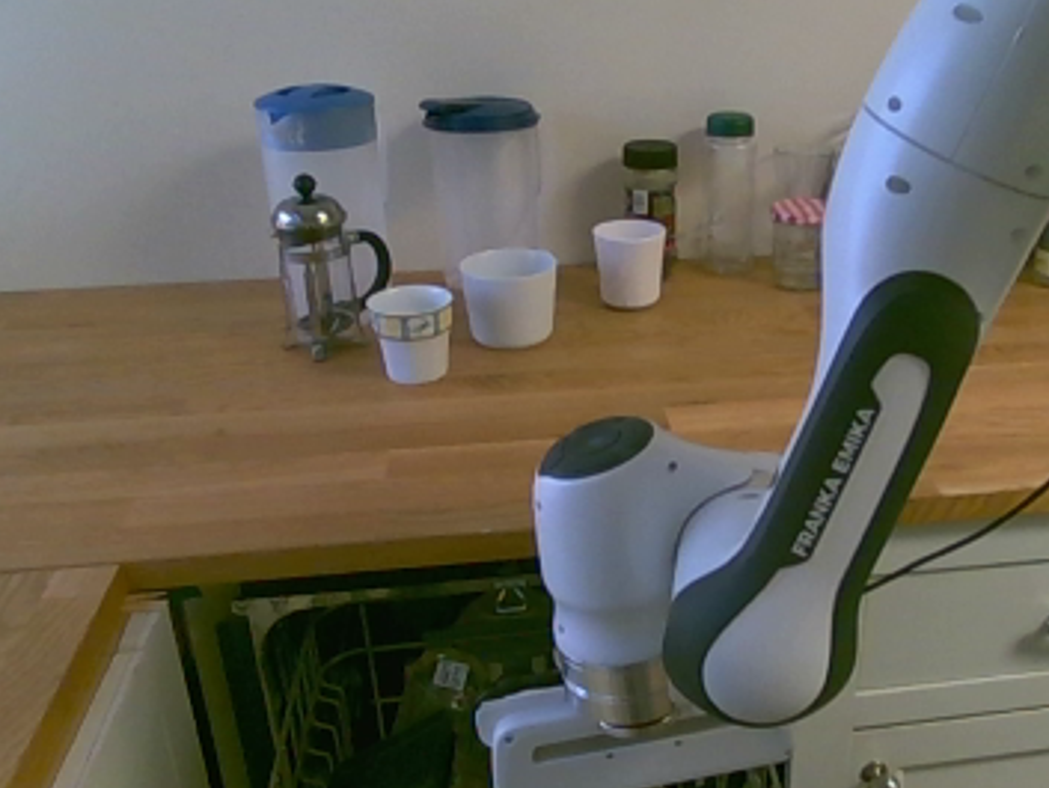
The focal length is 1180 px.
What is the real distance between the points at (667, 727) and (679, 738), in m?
0.011
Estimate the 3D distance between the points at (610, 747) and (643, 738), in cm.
2.2
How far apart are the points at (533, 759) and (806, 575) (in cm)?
26.9
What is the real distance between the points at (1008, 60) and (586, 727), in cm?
46.2
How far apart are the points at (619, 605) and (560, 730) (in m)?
0.117
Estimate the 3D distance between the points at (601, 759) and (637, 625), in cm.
12.0
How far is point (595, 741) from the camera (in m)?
0.752
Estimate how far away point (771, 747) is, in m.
0.767
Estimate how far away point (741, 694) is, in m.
0.597
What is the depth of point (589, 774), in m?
0.759
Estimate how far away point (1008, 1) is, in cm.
53.6
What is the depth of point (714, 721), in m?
0.756
